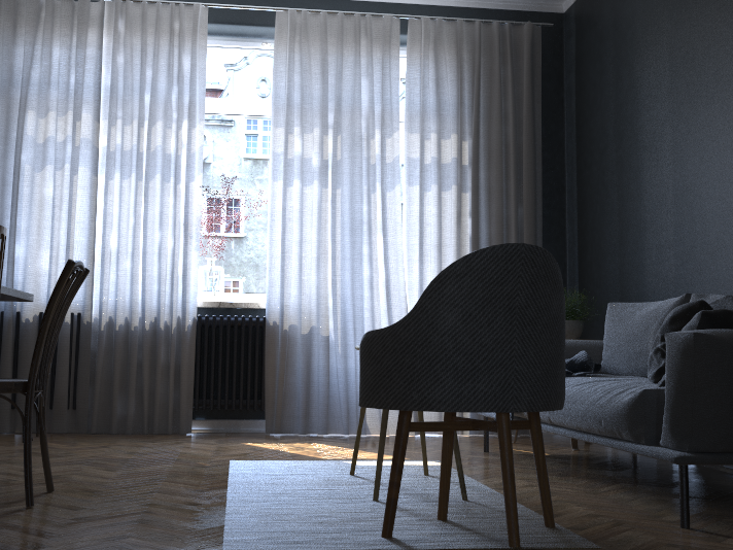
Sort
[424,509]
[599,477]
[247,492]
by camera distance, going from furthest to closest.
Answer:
[599,477], [247,492], [424,509]

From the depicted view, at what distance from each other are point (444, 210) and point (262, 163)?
1.32 meters

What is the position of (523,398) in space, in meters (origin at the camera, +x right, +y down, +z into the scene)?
(0.43, 0.33, 2.50)

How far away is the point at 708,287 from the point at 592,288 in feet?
4.80

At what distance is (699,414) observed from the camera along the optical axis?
278cm

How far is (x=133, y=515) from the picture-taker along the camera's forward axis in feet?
9.32

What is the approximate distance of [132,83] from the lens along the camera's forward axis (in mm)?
5820

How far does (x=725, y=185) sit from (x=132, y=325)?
3502mm

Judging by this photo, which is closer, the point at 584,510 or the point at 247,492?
the point at 584,510

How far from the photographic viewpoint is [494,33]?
617cm

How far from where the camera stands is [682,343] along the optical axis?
2.81m

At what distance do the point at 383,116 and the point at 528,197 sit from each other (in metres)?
1.11

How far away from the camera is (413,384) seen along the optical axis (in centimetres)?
250

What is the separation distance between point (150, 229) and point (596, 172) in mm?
2856

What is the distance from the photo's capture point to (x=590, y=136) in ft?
19.5

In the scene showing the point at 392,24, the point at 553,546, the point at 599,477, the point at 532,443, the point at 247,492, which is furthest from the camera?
the point at 392,24

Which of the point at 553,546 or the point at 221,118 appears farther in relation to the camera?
the point at 221,118

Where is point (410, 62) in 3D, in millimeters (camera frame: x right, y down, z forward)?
(295, -1433, 6112)

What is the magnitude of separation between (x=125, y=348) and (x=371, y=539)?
353 centimetres

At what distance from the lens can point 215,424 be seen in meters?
5.88

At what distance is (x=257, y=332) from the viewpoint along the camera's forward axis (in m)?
5.83

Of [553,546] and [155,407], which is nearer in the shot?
[553,546]

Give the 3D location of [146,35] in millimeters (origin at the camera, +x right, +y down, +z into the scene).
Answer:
(-1428, -1555, 5861)
